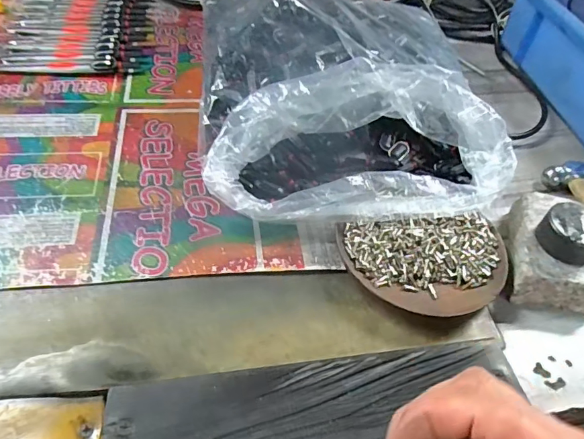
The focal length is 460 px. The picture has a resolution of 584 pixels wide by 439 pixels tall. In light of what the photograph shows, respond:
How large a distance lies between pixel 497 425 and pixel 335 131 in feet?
0.850

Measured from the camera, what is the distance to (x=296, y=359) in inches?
10.63

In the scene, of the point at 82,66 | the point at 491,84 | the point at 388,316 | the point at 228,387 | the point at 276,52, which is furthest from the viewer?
the point at 491,84

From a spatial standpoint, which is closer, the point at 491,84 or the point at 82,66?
the point at 82,66

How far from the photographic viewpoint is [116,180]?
13.66 inches

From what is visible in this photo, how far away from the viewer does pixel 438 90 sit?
338 mm

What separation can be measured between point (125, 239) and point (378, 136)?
22.0 centimetres

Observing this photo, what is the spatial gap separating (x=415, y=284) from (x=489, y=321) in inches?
2.07

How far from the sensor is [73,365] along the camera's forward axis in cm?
24.6

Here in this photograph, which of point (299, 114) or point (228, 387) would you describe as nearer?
point (228, 387)

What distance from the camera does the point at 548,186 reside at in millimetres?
391

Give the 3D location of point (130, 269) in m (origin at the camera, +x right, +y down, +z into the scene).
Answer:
(-0.105, 0.033, 0.296)

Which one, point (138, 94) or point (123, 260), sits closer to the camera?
point (123, 260)

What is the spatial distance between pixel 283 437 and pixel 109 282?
0.144 metres

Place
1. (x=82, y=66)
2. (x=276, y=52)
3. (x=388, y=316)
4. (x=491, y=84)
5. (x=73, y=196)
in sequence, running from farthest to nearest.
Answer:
1. (x=491, y=84)
2. (x=82, y=66)
3. (x=276, y=52)
4. (x=73, y=196)
5. (x=388, y=316)

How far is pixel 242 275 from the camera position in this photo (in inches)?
11.82

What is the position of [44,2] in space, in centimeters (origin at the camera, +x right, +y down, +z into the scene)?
(-26.8, -23.5, 49.5)

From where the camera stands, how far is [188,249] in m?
0.310

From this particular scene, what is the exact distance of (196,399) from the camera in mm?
240

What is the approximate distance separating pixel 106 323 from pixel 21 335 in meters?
0.046

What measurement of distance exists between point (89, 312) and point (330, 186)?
0.175m

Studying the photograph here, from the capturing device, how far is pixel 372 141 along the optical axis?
1.274 feet

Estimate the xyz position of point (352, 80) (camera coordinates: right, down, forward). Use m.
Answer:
(0.045, -0.103, 0.342)
